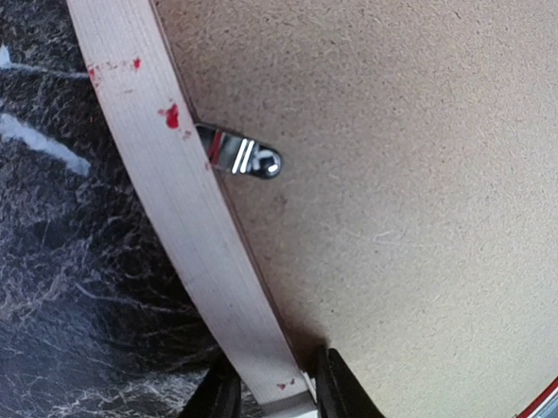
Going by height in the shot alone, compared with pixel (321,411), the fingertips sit higher.
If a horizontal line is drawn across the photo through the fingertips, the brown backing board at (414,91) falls above it.
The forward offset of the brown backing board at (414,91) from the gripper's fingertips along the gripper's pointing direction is 2.6 centimetres.
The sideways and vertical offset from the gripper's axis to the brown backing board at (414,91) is 3.9 centimetres to the right and 7.9 centimetres up.
